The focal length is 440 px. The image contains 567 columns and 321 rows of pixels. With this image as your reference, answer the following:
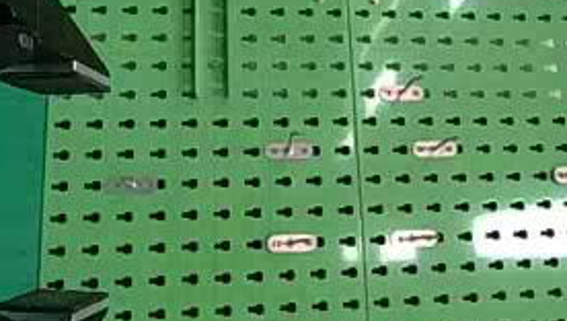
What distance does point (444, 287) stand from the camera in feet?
2.388

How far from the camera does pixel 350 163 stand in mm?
764

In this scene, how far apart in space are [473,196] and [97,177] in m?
0.638

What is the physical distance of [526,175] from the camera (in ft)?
2.566

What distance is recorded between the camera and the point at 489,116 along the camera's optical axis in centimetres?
80.3

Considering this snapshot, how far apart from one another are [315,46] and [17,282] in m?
0.623

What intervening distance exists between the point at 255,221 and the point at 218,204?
6.7cm

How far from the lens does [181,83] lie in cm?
77.5

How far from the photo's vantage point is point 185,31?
2.616ft

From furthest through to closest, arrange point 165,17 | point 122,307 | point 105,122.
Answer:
point 165,17 > point 105,122 > point 122,307

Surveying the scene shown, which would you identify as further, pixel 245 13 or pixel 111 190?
pixel 245 13

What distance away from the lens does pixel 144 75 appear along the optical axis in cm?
77.3

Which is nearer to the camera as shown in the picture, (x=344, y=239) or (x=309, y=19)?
(x=344, y=239)

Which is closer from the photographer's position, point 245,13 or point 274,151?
point 274,151

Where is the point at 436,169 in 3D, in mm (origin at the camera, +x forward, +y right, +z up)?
(773, 270, -17)

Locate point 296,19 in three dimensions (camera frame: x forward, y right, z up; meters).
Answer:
(0.815, 0.025, 0.252)

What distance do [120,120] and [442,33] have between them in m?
0.598

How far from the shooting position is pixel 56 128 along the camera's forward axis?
2.435 ft

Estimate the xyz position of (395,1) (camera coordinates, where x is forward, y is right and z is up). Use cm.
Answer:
(84.0, 21.0, 29.6)

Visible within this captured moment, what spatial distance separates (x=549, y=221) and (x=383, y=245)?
0.310 meters

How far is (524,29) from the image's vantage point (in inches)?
33.31

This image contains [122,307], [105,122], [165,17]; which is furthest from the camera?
[165,17]

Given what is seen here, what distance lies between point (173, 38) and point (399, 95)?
16.17 inches
